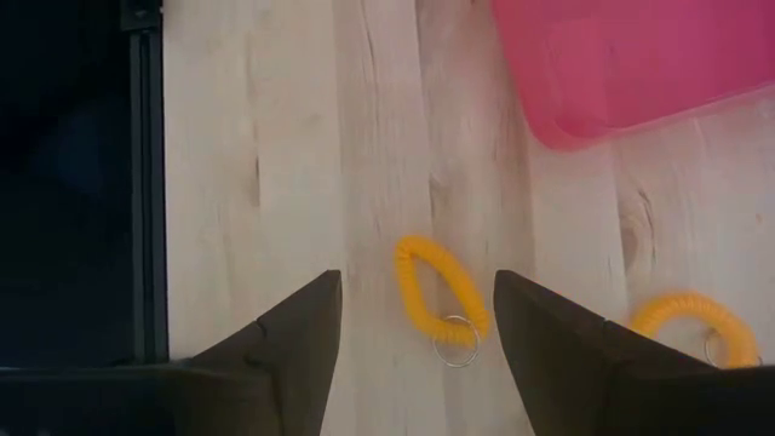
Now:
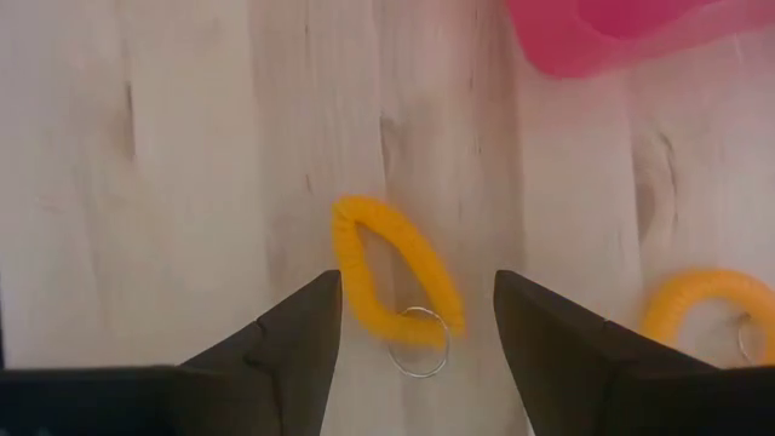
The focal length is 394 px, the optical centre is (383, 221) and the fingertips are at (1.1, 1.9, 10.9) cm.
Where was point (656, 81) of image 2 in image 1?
[636, 152]
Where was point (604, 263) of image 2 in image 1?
[597, 286]
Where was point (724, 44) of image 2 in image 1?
[687, 125]
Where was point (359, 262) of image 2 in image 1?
[412, 282]
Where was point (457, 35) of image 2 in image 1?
[484, 122]
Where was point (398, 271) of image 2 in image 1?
[441, 289]
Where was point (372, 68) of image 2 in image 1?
[423, 146]
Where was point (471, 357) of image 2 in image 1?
[495, 354]
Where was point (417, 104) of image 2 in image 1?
[456, 171]
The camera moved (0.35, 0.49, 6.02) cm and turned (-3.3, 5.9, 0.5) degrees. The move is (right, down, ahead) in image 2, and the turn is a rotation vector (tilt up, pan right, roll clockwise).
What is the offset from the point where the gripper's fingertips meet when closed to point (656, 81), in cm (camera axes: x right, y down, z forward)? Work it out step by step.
Match in image 1: (636, 152)
Lens distortion: small
Corrected for the turn = (636, 152) rotated by (3.3, -5.9, -0.5) degrees = (584, 131)
Shift in x = 584 - 656 = -72 px
Pixels from centre = 584 - 383 = 201 px
Depth = (focal length · move right - pixels from centre · move ahead) / shift = (394 · 0.35 - 201 · 6.02) / (-72) = (137.9 - 1210.02) / (-72) = -1072.12 / (-72) = 14.9 cm
Right of the camera ≈ 10.5 cm
Down from the camera ≈ -5.4 cm
Offset = (right, down, depth) - fingertips = (10.5, -5.4, 14.9) - (1.1, 1.9, 10.9) = (9.4, -7.3, 4.0) cm
If I closed now, would that point be between the fingertips? no
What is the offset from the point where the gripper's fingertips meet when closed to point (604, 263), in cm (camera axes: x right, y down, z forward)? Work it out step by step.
Match in image 1: (597, 286)
Lens distortion: small
Corrected for the turn = (597, 286) rotated by (3.3, -5.9, -0.5) degrees = (546, 259)
Shift in x = 546 - 604 = -58 px
Pixels from centre = 546 - 383 = 163 px
Depth = (focal length · move right - pixels from centre · move ahead) / shift = (394 · 0.35 - 163 · 6.02) / (-58) = (137.9 - 981.26) / (-58) = -843.36 / (-58) = 14.5 cm
Right of the camera = (x - centre x) · depth / focal length = (604 - 383) · 14.5 / 394 = 8.1 cm
Down from the camera = (y - centre y) · depth / focal length = (263 - 221) · 14.5 / 394 = 1.5 cm
Offset = (right, down, depth) - fingertips = (8.1, 1.5, 14.5) - (1.1, 1.9, 10.9) = (7.0, -0.4, 3.6) cm
If I closed now, would that point be between the fingertips? no
